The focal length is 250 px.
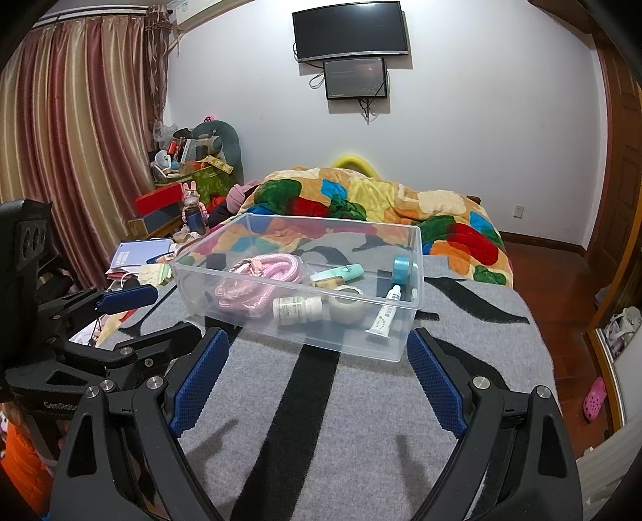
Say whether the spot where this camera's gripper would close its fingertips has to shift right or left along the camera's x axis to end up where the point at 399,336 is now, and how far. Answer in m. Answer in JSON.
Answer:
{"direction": "right", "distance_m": 0.067}

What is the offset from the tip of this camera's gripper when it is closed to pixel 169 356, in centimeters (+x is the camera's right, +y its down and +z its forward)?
(-7.9, 1.2, -2.0)

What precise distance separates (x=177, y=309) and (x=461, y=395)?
32.5 centimetres

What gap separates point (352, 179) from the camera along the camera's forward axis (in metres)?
0.88

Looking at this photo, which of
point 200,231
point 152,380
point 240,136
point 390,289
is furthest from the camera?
point 240,136

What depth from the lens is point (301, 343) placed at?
9.30 inches

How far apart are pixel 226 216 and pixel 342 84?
1119 mm

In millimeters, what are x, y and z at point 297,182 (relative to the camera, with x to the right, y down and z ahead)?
(-61, -281, 805)

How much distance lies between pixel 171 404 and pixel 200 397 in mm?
17

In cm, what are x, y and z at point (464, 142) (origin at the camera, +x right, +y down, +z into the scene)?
(100.3, -83.4, 129.6)

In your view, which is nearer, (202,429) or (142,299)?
(202,429)

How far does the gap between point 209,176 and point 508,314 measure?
1.84 m

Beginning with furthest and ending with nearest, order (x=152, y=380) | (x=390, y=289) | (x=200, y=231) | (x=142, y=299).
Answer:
1. (x=200, y=231)
2. (x=390, y=289)
3. (x=142, y=299)
4. (x=152, y=380)

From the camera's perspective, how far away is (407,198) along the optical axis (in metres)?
0.80

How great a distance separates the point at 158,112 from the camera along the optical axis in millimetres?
1520

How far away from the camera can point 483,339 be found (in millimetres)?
210

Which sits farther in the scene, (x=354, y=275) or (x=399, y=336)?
(x=354, y=275)

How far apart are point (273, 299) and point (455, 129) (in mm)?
1710

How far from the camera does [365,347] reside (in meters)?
0.21

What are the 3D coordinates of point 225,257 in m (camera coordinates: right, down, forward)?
(-0.126, -0.012, 0.333)

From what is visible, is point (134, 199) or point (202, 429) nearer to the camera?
point (202, 429)

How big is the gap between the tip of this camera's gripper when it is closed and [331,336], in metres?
0.09

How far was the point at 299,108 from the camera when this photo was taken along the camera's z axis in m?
1.50

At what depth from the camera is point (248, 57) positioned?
1329 mm

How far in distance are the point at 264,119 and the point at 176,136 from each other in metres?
0.80

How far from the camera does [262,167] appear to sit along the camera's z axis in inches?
72.43

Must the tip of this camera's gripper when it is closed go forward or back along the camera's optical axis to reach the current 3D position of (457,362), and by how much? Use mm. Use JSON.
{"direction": "back", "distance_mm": 49}
